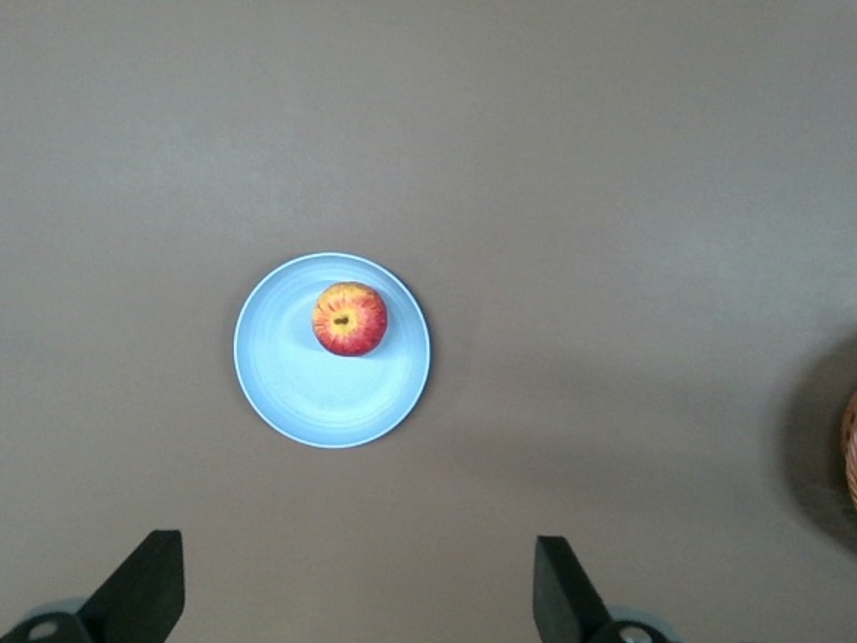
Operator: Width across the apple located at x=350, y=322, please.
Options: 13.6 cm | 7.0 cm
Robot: 7.0 cm
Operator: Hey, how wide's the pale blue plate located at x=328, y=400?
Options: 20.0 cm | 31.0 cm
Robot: 20.0 cm
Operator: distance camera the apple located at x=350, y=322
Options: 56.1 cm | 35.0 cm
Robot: 56.1 cm
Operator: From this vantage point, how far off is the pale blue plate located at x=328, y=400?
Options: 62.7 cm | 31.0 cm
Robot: 62.7 cm
